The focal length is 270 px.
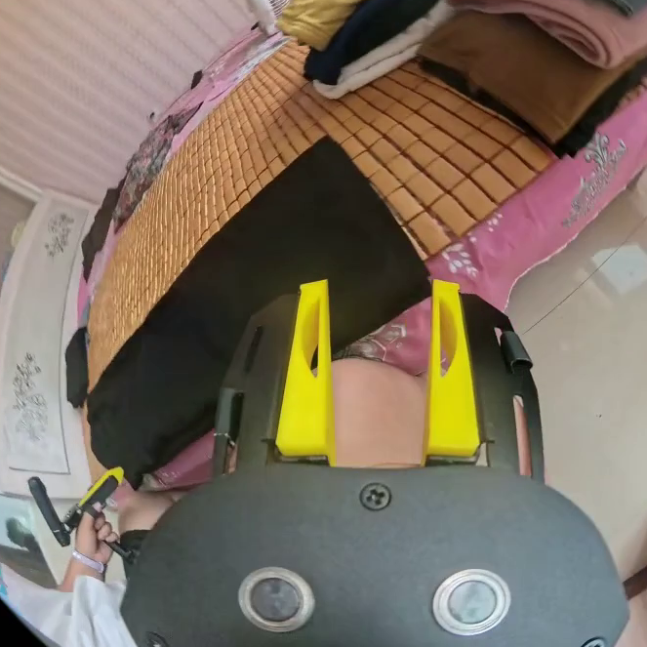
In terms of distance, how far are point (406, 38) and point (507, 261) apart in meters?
0.28

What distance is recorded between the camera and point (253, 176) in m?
0.39

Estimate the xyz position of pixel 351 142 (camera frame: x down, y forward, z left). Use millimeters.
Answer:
(-209, 273, -27)

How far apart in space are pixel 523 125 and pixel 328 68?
0.23m

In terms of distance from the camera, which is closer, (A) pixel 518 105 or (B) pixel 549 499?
(B) pixel 549 499

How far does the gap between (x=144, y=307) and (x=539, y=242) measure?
706 mm

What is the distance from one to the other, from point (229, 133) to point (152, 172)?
0.48m

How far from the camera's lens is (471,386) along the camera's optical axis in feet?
0.22

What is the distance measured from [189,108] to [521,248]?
1.26 metres

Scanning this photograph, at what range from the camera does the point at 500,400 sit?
2.49 inches

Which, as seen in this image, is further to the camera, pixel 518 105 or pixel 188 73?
pixel 188 73

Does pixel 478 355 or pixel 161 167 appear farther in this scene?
pixel 161 167

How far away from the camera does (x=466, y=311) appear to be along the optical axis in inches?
3.47

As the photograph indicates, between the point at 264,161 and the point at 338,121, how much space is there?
0.463ft

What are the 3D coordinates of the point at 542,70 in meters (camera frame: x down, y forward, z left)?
(-0.178, 0.096, -0.151)

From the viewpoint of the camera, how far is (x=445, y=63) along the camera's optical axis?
167 millimetres

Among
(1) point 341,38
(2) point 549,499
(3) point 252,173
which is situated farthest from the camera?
(3) point 252,173

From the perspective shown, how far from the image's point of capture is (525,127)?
0.438ft

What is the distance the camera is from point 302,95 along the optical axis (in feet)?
1.22

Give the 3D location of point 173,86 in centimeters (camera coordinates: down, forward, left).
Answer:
(-136.2, 114.9, 101.3)

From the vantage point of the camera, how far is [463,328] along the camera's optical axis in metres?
0.08

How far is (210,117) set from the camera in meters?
0.63

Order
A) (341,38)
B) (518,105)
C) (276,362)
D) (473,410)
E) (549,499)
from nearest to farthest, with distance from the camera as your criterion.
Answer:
(549,499) < (473,410) < (276,362) < (518,105) < (341,38)
